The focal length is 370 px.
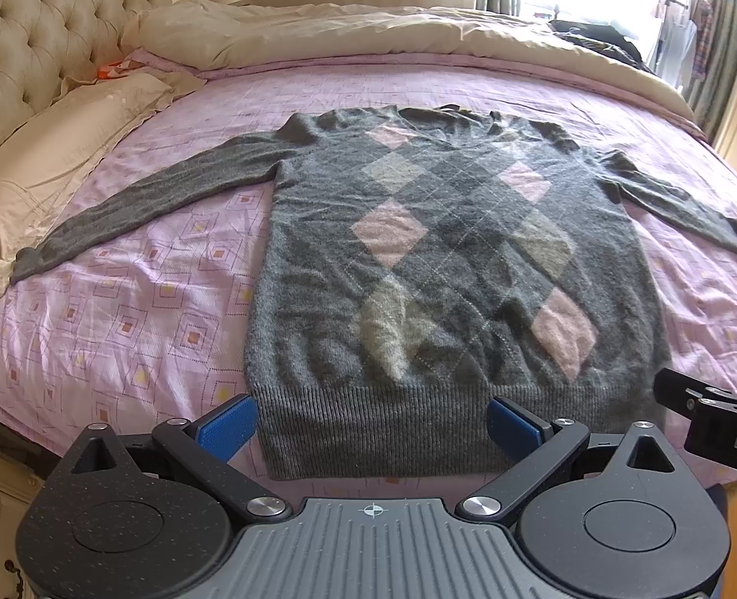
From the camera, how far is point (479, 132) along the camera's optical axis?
1.563ft

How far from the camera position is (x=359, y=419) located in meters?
0.231

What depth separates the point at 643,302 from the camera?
0.273 meters

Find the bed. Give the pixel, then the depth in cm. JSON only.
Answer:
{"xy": [132, 331], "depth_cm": 27.9}

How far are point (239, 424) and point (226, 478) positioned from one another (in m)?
0.054

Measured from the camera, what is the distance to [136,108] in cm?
64.4

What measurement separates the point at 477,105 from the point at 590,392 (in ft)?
1.746

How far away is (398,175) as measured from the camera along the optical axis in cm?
38.7

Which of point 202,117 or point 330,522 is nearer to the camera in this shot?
point 330,522

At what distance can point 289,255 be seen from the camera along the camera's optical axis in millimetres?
315

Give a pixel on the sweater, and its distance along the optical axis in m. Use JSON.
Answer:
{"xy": [450, 282], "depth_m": 0.294}

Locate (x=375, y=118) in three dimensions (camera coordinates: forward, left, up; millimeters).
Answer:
(498, -9, 271)

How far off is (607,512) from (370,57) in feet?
3.190

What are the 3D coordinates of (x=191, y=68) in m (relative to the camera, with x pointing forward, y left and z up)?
(0.771, 0.489, 0.643)

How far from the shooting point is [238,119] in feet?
1.783

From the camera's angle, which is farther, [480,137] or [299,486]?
[480,137]

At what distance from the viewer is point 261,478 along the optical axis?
0.217 meters

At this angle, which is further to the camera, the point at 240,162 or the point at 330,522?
the point at 240,162

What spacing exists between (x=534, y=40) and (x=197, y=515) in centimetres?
113.5
